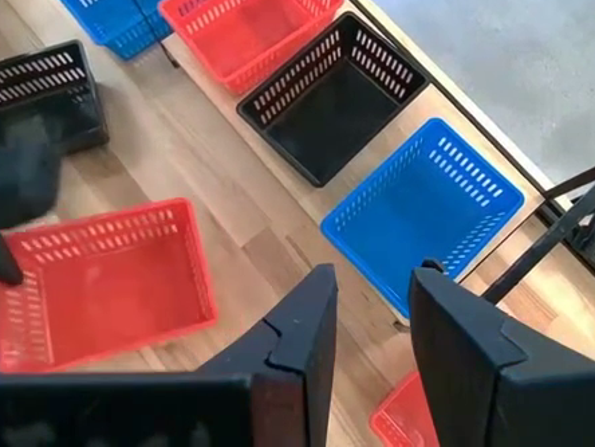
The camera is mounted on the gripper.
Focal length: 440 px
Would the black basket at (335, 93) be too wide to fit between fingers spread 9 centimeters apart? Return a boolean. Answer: True
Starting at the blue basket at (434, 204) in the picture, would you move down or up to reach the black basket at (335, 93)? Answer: Up.
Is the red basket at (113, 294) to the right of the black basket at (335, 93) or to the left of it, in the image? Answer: Left.
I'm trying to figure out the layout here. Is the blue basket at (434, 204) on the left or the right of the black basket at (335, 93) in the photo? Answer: Right.
